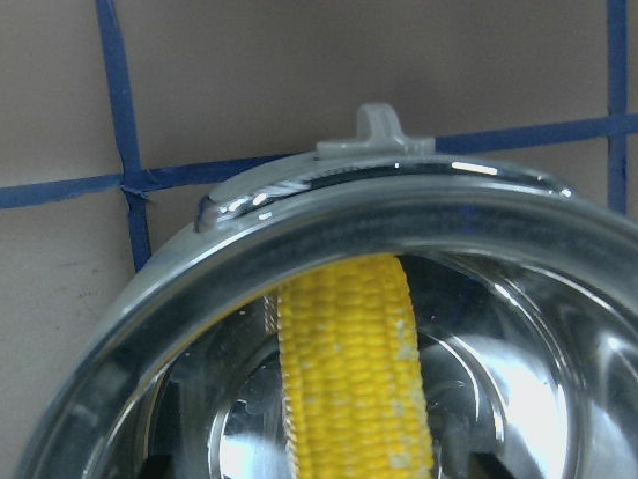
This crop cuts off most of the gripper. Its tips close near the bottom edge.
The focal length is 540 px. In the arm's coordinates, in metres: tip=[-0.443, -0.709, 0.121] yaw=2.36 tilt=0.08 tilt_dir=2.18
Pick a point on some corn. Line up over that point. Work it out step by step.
Corn: pixel (356, 413)
Going straight down, the gripper lands at: (304, 429)
Error right in the picture ≈ 0.018 m
Error up in the picture ≈ 0.006 m
Picture right, in the arm's axes = (cos(yaw), sin(yaw)) = (cos(2.36), sin(2.36)) = (-0.710, 0.704)
Picture up, in the arm's axes = (-sin(yaw), cos(yaw)) = (-0.704, -0.710)
Move = error right × picture right + error up × picture up = 0.018 × (-0.710, 0.704) + 0.006 × (-0.704, -0.710) = (-0.017, 0.008) m
Target = tip + move = (-0.443, -0.709) + (-0.017, 0.008) = (-0.460, -0.701) m
Length of the move = √((-0.017)² + 0.008²) = 0.019 m
Already lined up (within 0.02 m)? 0.019 < 0.02, so yes
